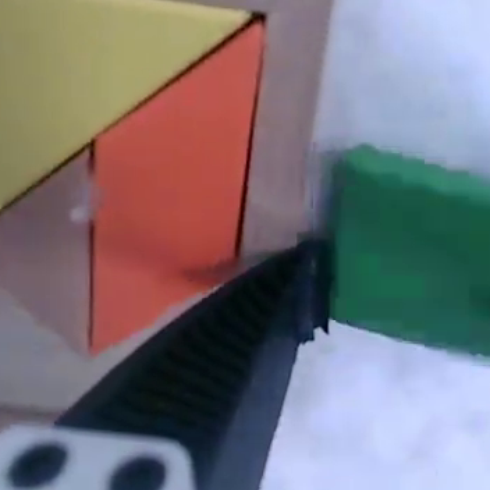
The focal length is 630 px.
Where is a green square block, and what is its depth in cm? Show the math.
Location: (436, 249)
Opposite edges: (407, 341), (444, 167)
Span in pixels = sqrt((444 - 407)^2 + (341 - 167)^2) = 178 px
True span ≈ 3.7 cm
Distance from the camera = focal length * true span / span in pixels = 630 * 3.7 / 178 = 13.1 cm
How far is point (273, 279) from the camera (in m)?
0.112
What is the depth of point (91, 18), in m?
0.108
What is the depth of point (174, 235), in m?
0.130
